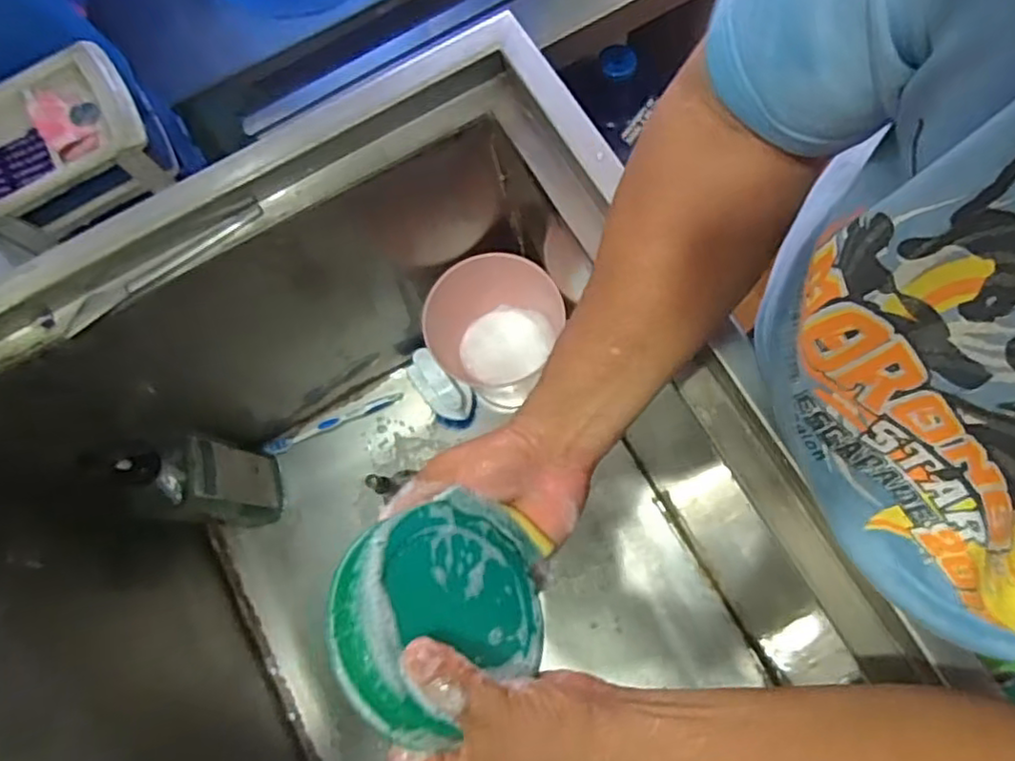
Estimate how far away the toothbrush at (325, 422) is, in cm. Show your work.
Edges: (264, 451), (400, 392)
Real span across the line of sight: about 19.3 cm
Span in the image = sqrt((400 - 264)^2 + (451 - 392)^2) = 148 px
Focal length: about 660 px
Distance from the camera = focal length * real span / span in the image = 660 * 19.3 / 148 = 86.1 cm
